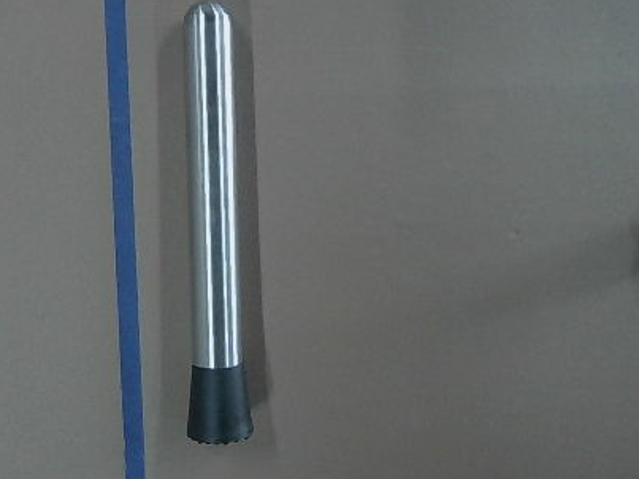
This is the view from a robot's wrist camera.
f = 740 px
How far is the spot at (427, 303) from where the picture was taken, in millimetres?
approx. 398 millimetres
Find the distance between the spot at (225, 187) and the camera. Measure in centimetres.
approx. 34.9 centimetres
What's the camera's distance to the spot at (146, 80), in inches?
approx. 13.8 inches
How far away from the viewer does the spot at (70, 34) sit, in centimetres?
approx. 33.8 centimetres
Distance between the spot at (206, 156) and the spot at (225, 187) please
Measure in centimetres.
approx. 1.8 centimetres
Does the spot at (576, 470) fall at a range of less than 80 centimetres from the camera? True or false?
true
